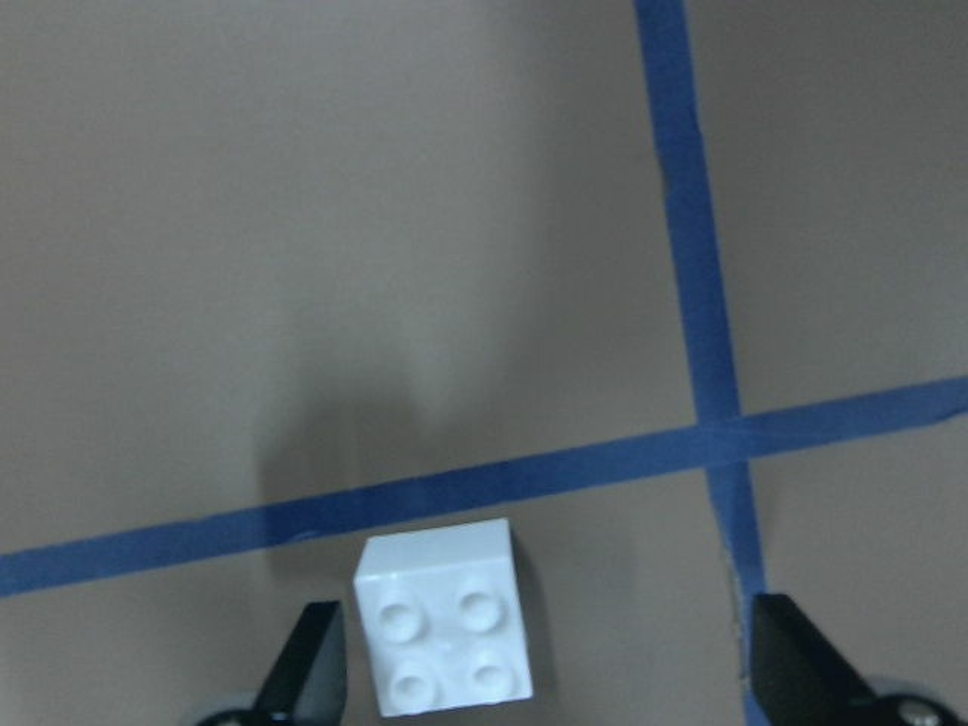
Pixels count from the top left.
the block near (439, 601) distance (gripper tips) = 29 mm.
